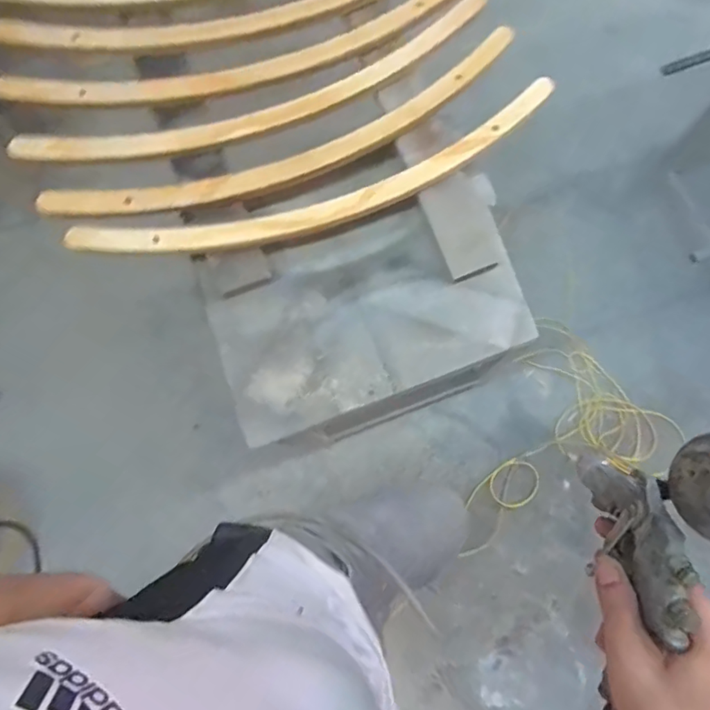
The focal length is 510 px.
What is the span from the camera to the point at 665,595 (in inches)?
11.68

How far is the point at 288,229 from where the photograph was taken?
2.952 ft

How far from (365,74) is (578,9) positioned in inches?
60.47

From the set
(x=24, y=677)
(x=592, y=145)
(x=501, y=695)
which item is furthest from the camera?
(x=592, y=145)

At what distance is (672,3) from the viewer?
69.24 inches

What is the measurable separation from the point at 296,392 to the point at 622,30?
78.14 inches

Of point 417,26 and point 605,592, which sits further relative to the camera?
point 417,26

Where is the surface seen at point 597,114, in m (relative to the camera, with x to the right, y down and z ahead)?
(0.829, -0.824, 1.618)

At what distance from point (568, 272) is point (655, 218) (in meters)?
0.320

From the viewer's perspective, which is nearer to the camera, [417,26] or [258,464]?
[417,26]

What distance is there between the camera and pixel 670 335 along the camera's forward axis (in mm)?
1530

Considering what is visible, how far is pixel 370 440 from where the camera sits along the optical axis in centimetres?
149.4

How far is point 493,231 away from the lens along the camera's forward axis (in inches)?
35.80

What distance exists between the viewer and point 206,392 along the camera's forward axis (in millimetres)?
1509

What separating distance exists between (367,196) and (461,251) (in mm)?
197

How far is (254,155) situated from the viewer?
39.14 inches

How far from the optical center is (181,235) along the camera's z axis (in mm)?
907

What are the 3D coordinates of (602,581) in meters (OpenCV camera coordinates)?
(0.164, 0.149, 0.327)

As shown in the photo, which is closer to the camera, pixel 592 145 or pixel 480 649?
pixel 480 649

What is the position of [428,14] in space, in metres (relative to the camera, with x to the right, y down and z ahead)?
(0.140, -0.638, 0.913)

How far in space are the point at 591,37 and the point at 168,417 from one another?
203.5cm

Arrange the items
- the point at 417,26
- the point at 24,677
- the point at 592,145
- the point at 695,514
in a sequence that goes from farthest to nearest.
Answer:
the point at 592,145 → the point at 417,26 → the point at 695,514 → the point at 24,677

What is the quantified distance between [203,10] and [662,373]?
161.2 cm
